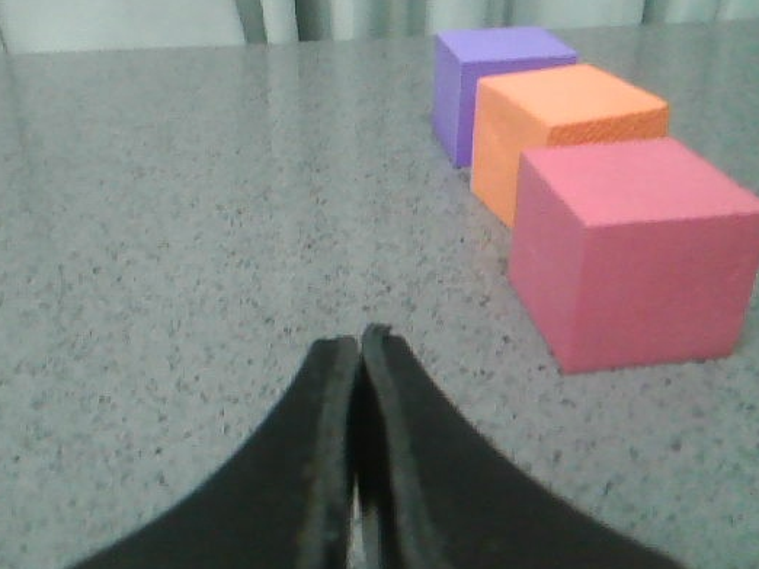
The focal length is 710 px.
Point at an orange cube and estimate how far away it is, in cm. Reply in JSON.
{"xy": [560, 105], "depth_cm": 29.7}
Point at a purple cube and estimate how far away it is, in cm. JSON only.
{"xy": [468, 54], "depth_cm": 36.7}
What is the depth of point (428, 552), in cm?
6.2
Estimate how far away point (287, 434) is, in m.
0.09
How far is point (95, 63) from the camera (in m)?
0.57
